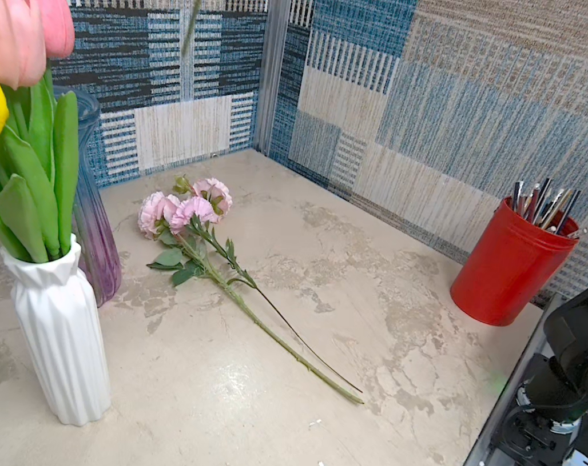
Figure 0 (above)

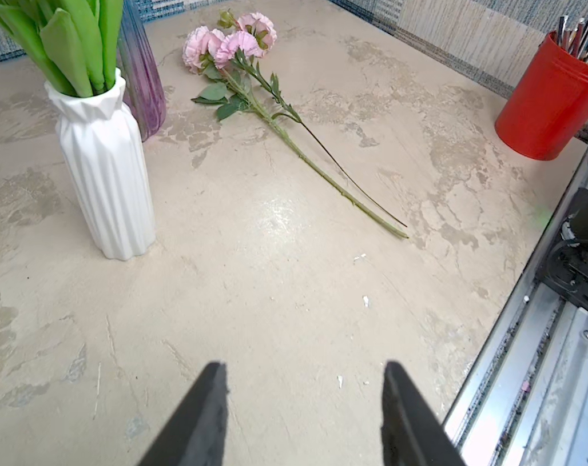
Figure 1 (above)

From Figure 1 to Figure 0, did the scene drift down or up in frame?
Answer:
Down
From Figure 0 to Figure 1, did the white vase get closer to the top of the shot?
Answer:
Yes
